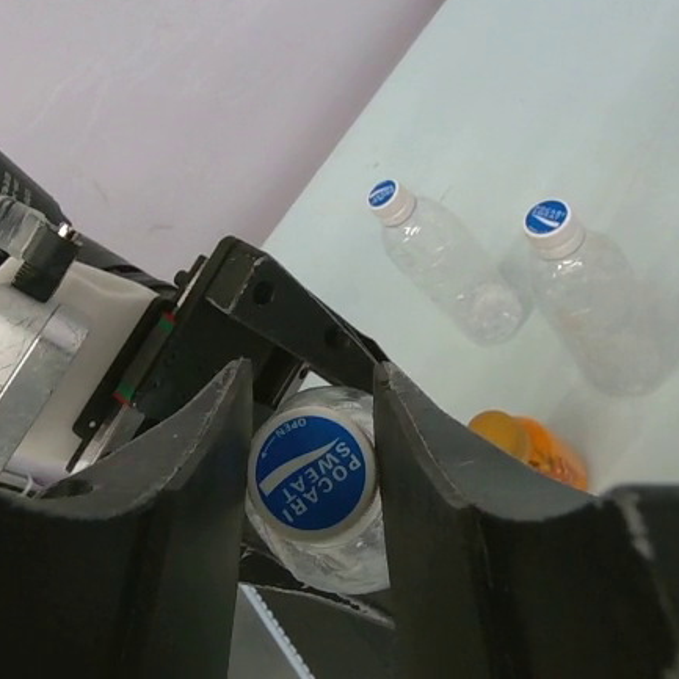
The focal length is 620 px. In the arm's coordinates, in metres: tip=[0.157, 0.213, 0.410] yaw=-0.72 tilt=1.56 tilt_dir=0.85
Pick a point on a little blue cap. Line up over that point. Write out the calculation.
Little blue cap: at (312, 466)
Spot straight below the gripper: (676, 631)
Offset right in the picture: about 0.002 m
Offset up in the picture: about -0.025 m (as if seen from straight overhead; perspective puts the point's pixel above the landing spot)
Picture right, in the arm's axes = (cos(yaw), sin(yaw)) = (cos(-0.72), sin(-0.72)) = (0.752, -0.659)
Picture up, in the arm's axes = (-sin(yaw), cos(yaw)) = (0.659, 0.752)
Move = offset right * picture right + offset up * picture up = 0.002 * (0.752, -0.659) + (-0.025) * (0.659, 0.752) = (-0.015, -0.020) m
New position = tip + move = (0.157, 0.213) + (-0.015, -0.020) = (0.142, 0.193) m
Distance to move = sqrt((-0.015)^2 + (-0.020)^2) = 0.025 m
Lined up already (within 0.02 m)? 0.025 >= 0.02, so no
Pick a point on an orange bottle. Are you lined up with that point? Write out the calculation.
Orange bottle: at (524, 439)
Spot straight below the gripper: (676, 631)
Offset right in the picture: about -0.038 m
Offset up in the picture: about 0.107 m
Picture right, in the arm's axes = (cos(yaw), sin(yaw)) = (cos(-0.72), sin(-0.72)) = (0.752, -0.659)
Picture up, in the arm's axes = (-sin(yaw), cos(yaw)) = (0.659, 0.752)
Move = offset right * picture right + offset up * picture up = -0.038 * (0.752, -0.659) + 0.107 * (0.659, 0.752) = (0.042, 0.106) m
New position = tip + move = (0.157, 0.213) + (0.042, 0.106) = (0.199, 0.319) m
Distance to move = sqrt(0.042^2 + 0.106^2) = 0.114 m
Lined up (within 0.02 m)? 0.114 >= 0.02, so no
